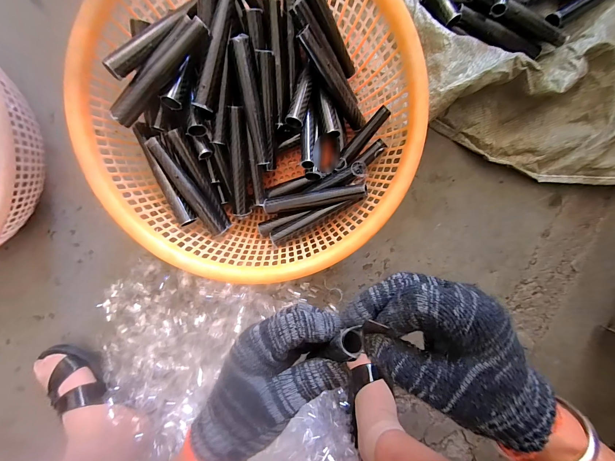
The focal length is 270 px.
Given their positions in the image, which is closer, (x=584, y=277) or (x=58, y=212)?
(x=58, y=212)

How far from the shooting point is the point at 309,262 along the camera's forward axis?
0.34 m

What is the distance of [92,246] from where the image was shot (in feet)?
1.49

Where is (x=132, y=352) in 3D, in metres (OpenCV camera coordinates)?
(-0.292, 0.203, 0.450)

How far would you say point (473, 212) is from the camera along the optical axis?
46.4 centimetres

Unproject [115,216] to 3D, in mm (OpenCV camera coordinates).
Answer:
(-226, -17, 318)

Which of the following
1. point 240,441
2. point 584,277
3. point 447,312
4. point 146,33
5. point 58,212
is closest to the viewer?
point 447,312

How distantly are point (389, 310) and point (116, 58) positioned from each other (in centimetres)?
38.5

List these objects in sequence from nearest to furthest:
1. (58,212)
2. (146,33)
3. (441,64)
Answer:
(146,33) < (441,64) < (58,212)

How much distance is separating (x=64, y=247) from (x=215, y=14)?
43.5 cm

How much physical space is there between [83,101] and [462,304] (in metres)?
0.43

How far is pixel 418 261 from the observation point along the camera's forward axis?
477mm

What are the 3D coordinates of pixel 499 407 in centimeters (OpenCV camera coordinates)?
(11.0, 10.1, 15.5)

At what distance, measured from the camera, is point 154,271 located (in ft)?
1.44

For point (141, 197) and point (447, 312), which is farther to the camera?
point (141, 197)

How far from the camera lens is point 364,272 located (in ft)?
1.55

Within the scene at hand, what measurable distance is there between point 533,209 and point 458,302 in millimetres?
445

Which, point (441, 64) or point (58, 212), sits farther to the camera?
point (58, 212)

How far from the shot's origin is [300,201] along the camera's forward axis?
1.265ft

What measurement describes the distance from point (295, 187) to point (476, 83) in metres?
0.27

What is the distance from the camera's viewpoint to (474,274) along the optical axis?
476 mm

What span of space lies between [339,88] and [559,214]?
1.458ft

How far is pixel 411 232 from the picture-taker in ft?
1.54
